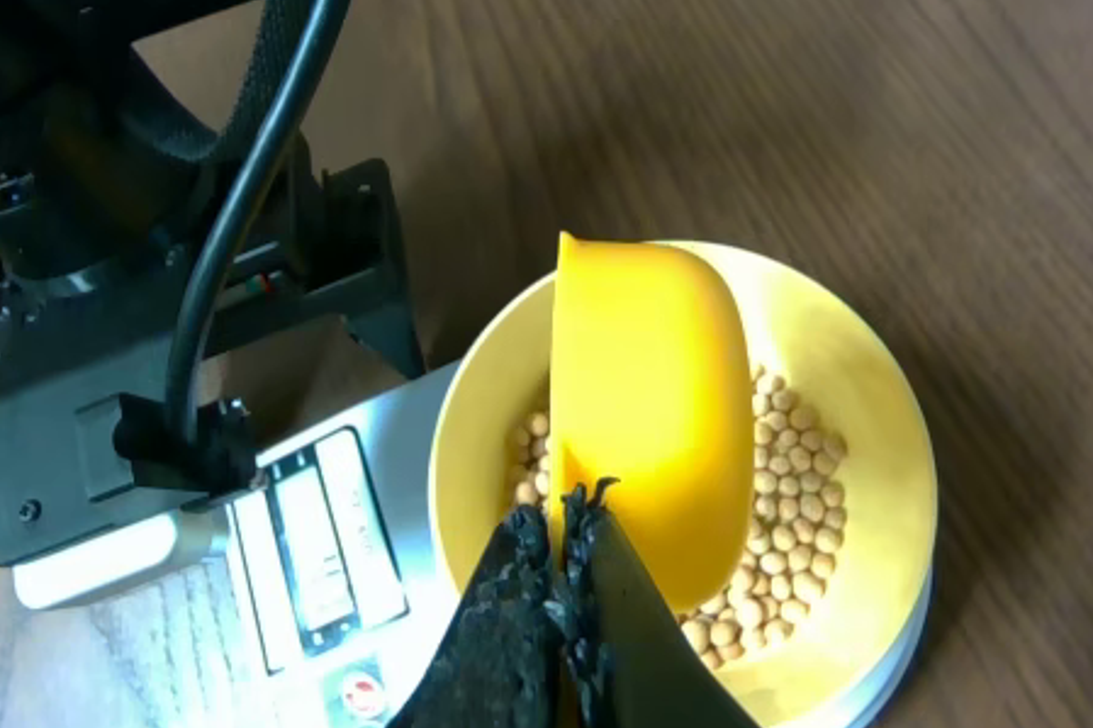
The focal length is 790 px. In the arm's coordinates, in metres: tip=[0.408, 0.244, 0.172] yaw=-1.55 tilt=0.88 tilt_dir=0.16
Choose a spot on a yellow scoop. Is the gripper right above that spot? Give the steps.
Yellow scoop: pixel (648, 366)
Spot straight below the gripper: (624, 640)
Gap right in the picture: about 0.017 m
Gap up in the picture: about 0.031 m
Picture right, in the arm's axes = (cos(yaw), sin(yaw)) = (cos(-1.55), sin(-1.55)) = (0.021, -1.000)
Picture up, in the arm's axes = (-sin(yaw), cos(yaw)) = (1.000, 0.021)
Move = gap right * picture right + gap up * picture up = 0.017 * (0.021, -1.000) + 0.031 * (1.000, 0.021) = (0.031, -0.016) m
Target = tip + move = (0.408, 0.244) + (0.031, -0.016) = (0.439, 0.228) m
Distance to move = sqrt(0.031^2 + (-0.016)^2) = 0.035 m
Lined up (within 0.02 m)? 0.035 >= 0.02, so no
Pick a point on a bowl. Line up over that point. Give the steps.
Bowl: pixel (811, 339)
Spot straight below the gripper: (624, 640)
Gap right in the picture: about 0.056 m
Gap up in the picture: about 0.068 m
Picture right, in the arm's axes = (cos(yaw), sin(yaw)) = (cos(-1.55), sin(-1.55)) = (0.021, -1.000)
Picture up, in the arm's axes = (-sin(yaw), cos(yaw)) = (1.000, 0.021)
Move = gap right * picture right + gap up * picture up = 0.056 * (0.021, -1.000) + 0.068 * (1.000, 0.021) = (0.069, -0.055) m
Target = tip + move = (0.408, 0.244) + (0.069, -0.055) = (0.477, 0.189) m
Distance to move = sqrt(0.069^2 + (-0.055)^2) = 0.088 m
Lined up before the move (within 0.02 m)? 0.088 >= 0.02, so no
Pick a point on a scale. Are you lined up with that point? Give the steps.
Scale: pixel (346, 597)
Spot straight below the gripper: (624, 640)
Gap right in the picture: about -0.089 m
Gap up in the picture: about 0.013 m
Picture right, in the arm's axes = (cos(yaw), sin(yaw)) = (cos(-1.55), sin(-1.55)) = (0.021, -1.000)
Picture up, in the arm's axes = (-sin(yaw), cos(yaw)) = (1.000, 0.021)
Move = gap right * picture right + gap up * picture up = -0.089 * (0.021, -1.000) + 0.013 * (1.000, 0.021) = (0.011, 0.089) m
Target = tip + move = (0.408, 0.244) + (0.011, 0.089) = (0.419, 0.333) m
Distance to move = sqrt(0.011^2 + 0.089^2) = 0.090 m
Lined up (within 0.02 m)? 0.090 >= 0.02, so no
